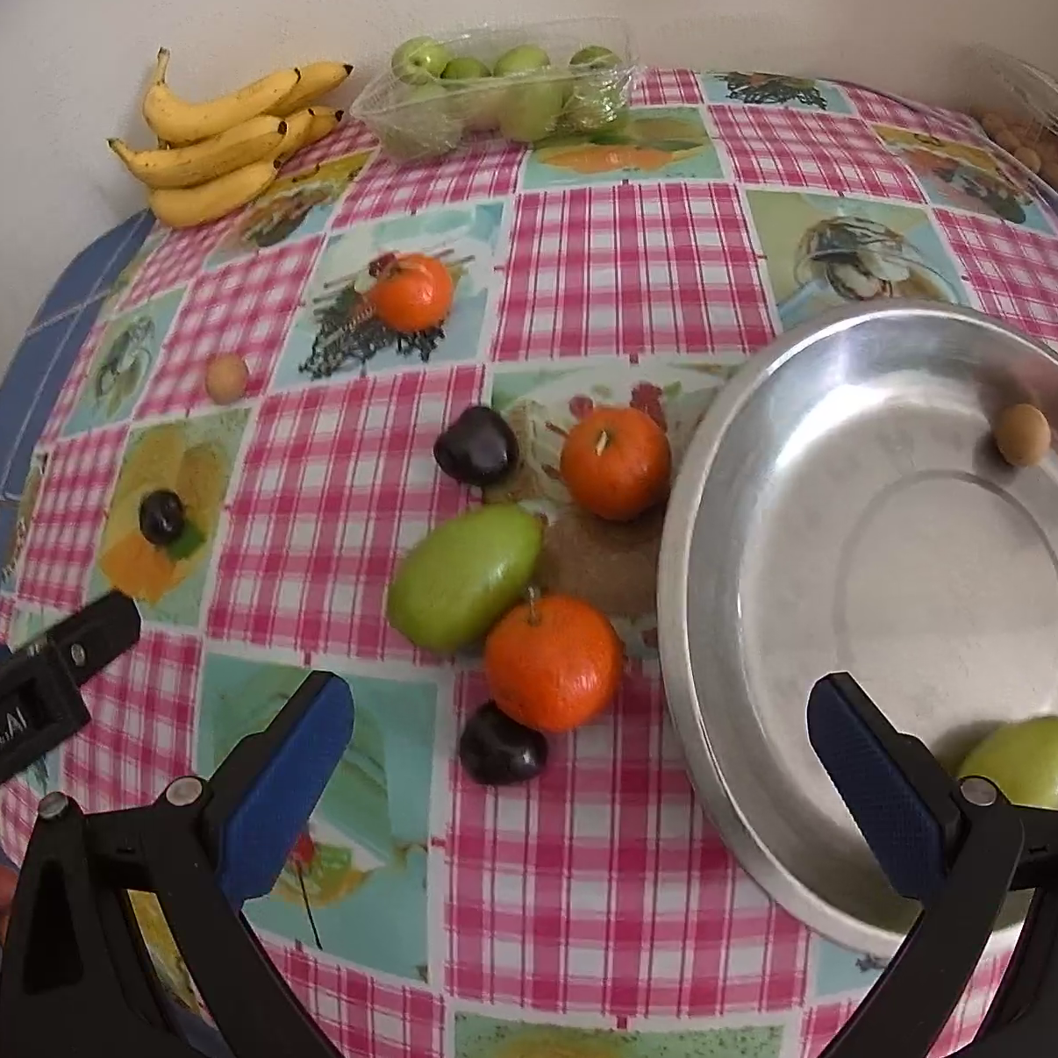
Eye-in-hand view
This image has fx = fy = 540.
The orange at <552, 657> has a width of 3.9cm.
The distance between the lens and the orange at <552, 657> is 13.9cm.
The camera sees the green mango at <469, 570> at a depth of 15.5cm.
